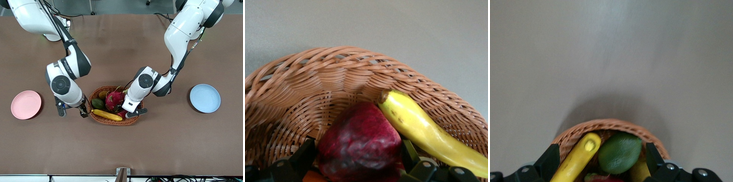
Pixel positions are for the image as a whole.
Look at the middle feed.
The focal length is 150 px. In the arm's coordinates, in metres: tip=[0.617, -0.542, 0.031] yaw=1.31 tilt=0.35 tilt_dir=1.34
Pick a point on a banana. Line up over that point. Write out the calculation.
Banana: at (415, 129)
Going straight down, the gripper lands at: (358, 148)
Error right in the picture ≈ 0.051 m
Error up in the picture ≈ 0.026 m
Picture right, in the arm's axes = (cos(yaw), sin(yaw)) = (cos(1.31), sin(1.31)) = (0.258, 0.966)
Picture up, in the arm's axes = (-sin(yaw), cos(yaw)) = (-0.966, 0.258)
Move = error right × picture right + error up × picture up = 0.051 × (0.258, 0.966) + 0.026 × (-0.966, 0.258) = (-0.012, 0.056) m
New position = tip + move = (0.617, -0.542) + (-0.012, 0.056) = (0.605, -0.486) m
Length of the move = √((-0.012)² + 0.056²) = 0.057 m
Lined up to begin with (within 0.02 m)? 0.057 ≥ 0.02, so no
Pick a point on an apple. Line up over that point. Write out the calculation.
Apple: at (359, 140)
Going straight down, the gripper lands at: (358, 148)
Error right in the picture ≈ -0.010 m
Error up in the picture ≈ 0.025 m
Picture right, in the arm's axes = (cos(yaw), sin(yaw)) = (cos(1.31), sin(1.31)) = (0.258, 0.966)
Picture up, in the arm's axes = (-sin(yaw), cos(yaw)) = (-0.966, 0.258)
Move = error right × picture right + error up × picture up = -0.010 × (0.258, 0.966) + 0.025 × (-0.966, 0.258) = (-0.027, -0.003) m
New position = tip + move = (0.617, -0.542) + (-0.027, -0.003) = (0.590, -0.545) m
Length of the move = √((-0.027)² + (-0.003)²) = 0.027 m
Lined up to begin with (within 0.02 m)? 0.027 ≥ 0.02, so no
